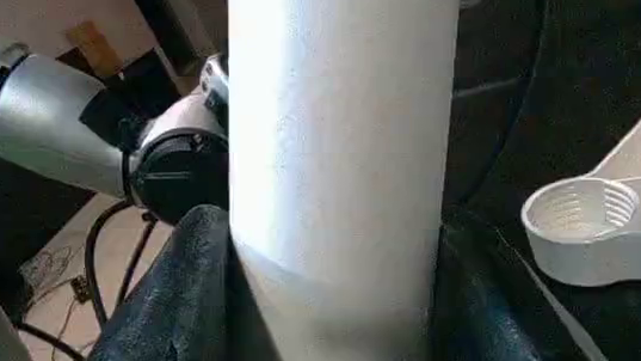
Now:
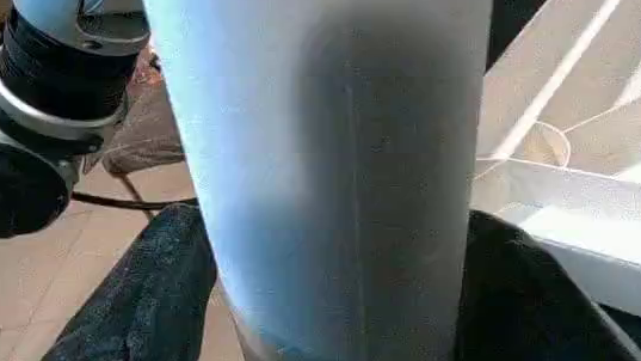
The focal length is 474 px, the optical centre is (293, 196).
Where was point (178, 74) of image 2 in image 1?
moved
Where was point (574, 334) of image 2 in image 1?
on the gripper
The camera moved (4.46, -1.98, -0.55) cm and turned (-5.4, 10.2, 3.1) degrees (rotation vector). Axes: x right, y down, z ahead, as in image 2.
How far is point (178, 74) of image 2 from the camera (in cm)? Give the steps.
Same point in image 1: it moved, so can't triangulate
Depth ≈ 5.5 cm
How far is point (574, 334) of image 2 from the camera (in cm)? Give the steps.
Same point in image 1: it moves with the camera, so can't triangulate
Depth ≈ 6.2 cm
